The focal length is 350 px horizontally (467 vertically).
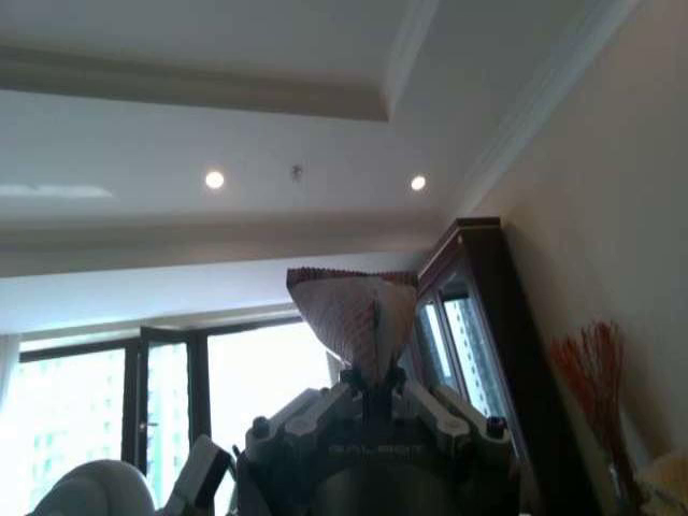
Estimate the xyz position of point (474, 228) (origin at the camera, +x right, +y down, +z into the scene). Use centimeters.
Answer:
(95.7, -19.8, 262.2)

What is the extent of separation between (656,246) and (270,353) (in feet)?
10.643

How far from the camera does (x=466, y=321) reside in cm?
257.2

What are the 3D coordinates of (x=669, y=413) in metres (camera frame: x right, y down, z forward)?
(1.636, 0.572, 1.760)

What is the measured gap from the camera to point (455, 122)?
2.461 metres

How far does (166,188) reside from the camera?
7.251 feet

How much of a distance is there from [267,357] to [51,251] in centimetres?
203.4

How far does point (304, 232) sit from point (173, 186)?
105.7 centimetres

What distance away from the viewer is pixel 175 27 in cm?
161.7

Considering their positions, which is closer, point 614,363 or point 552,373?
point 614,363

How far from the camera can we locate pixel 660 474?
1436 millimetres

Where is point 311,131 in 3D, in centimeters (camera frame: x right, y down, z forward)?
(-22.5, -61.6, 217.8)

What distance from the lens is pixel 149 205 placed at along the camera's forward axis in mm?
2292

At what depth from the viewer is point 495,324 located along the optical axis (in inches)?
92.72

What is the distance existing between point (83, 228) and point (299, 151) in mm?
1466

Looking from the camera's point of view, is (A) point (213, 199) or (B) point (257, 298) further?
(B) point (257, 298)

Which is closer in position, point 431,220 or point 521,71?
point 521,71

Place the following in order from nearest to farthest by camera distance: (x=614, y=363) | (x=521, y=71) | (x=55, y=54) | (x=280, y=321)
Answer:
1. (x=55, y=54)
2. (x=614, y=363)
3. (x=521, y=71)
4. (x=280, y=321)

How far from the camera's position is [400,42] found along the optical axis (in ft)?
6.525

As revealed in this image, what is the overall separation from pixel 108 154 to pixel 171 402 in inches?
77.25

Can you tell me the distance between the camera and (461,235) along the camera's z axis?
8.377 feet

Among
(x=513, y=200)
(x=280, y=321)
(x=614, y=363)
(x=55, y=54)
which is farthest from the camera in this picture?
(x=280, y=321)

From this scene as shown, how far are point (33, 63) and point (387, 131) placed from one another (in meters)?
1.858
